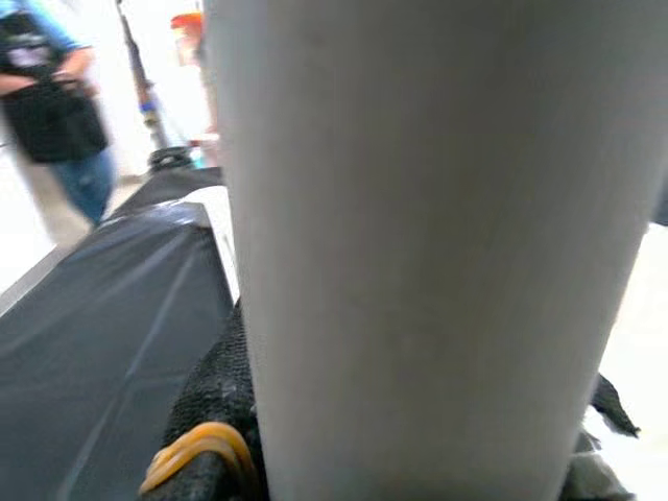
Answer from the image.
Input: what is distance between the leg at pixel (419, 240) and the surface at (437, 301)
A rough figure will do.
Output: 8 millimetres
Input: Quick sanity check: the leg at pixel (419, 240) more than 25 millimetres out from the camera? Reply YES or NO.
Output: YES
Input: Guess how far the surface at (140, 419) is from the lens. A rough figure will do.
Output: 226 millimetres
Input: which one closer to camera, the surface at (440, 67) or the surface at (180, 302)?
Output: The surface at (440, 67)
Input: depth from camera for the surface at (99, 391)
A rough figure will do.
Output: 247 millimetres
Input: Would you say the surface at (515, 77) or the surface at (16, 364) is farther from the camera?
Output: The surface at (16, 364)
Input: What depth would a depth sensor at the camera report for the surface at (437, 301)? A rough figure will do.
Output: 48 millimetres
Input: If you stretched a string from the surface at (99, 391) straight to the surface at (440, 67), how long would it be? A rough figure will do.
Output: 272 millimetres
